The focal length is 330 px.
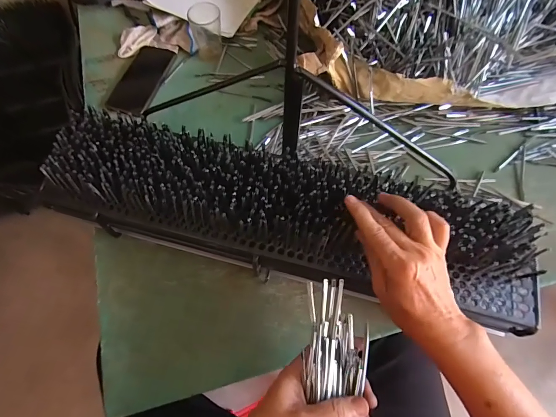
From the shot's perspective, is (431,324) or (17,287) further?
(17,287)

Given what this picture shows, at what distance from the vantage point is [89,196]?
0.408 m

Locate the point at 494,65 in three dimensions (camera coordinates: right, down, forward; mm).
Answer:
(359, -238, 570)

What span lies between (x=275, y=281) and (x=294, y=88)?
25.2 cm

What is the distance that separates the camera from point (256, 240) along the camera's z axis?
1.251 feet

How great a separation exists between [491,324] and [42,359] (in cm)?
116.3

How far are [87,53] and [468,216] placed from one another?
2.352ft

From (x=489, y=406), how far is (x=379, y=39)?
48.4 centimetres

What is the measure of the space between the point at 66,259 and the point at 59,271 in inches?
1.78

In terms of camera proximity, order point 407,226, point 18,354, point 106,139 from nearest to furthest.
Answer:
point 407,226 → point 106,139 → point 18,354

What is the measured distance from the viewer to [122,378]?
15.70 inches

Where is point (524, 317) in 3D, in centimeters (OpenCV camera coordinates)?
(25.7, 11.4, 36.1)

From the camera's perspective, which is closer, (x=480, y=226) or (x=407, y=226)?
(x=407, y=226)

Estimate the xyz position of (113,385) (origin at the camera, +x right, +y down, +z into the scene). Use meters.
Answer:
(-0.205, 0.220, 0.396)

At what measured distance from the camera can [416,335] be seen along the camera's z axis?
297 millimetres

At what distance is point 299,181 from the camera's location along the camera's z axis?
38.0cm

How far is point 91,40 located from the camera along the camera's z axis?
0.653m

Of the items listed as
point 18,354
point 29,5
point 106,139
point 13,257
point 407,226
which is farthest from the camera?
point 13,257

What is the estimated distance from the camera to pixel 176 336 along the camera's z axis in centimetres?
43.2

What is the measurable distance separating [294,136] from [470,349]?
270mm

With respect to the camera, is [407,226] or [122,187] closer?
[407,226]

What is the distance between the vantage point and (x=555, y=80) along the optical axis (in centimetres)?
58.7

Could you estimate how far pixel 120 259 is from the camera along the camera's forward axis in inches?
18.25
